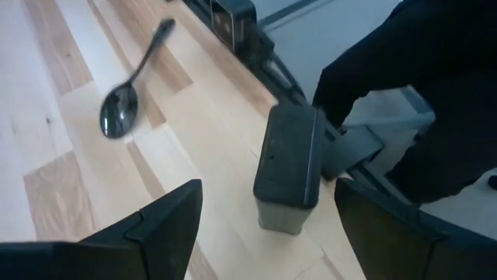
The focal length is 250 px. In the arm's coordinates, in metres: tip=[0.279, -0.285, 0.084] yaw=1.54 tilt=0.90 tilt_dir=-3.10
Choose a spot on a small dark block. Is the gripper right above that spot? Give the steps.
Small dark block: pixel (289, 167)
Spot straight below the gripper: (273, 192)
Offset right in the picture ≈ 0.009 m
Offset up in the picture ≈ 0.012 m
Picture right, in the arm's axes = (cos(yaw), sin(yaw)) = (cos(1.54), sin(1.54)) = (0.031, 1.000)
Picture up, in the arm's axes = (-sin(yaw), cos(yaw)) = (-1.000, 0.031)
Move = offset right · picture right + offset up · picture up = 0.009 · (0.031, 1.000) + 0.012 · (-1.000, 0.031) = (-0.012, 0.009) m
Target = tip + move = (0.279, -0.285) + (-0.012, 0.009) = (0.267, -0.276) m
Length of the move = √((-0.012)² + 0.009²) = 0.015 m
Lined up (within 0.02 m)? 0.015 < 0.02, so yes
